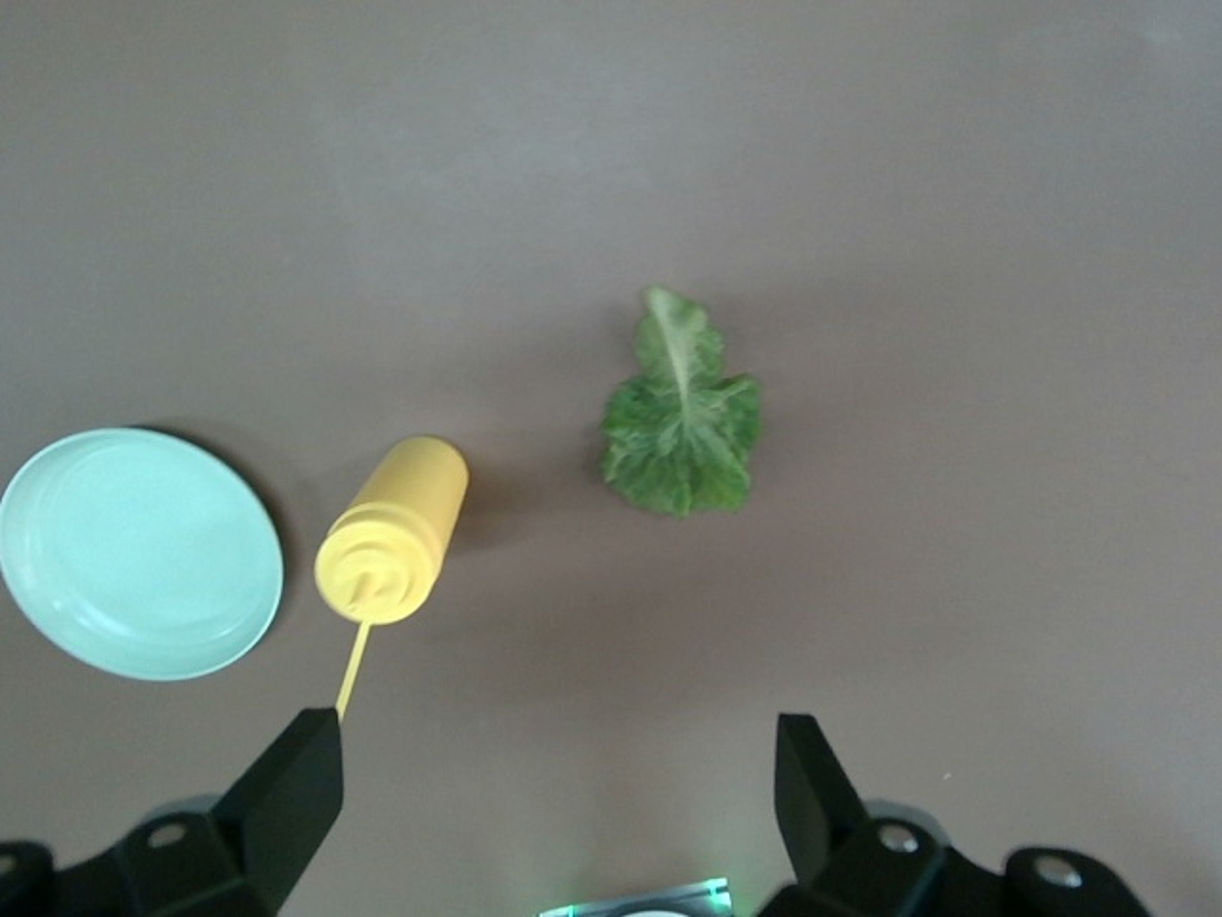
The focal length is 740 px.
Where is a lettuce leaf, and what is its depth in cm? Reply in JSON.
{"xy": [680, 425], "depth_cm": 52.8}
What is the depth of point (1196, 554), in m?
0.600
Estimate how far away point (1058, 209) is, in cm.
51.1
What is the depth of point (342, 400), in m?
0.530
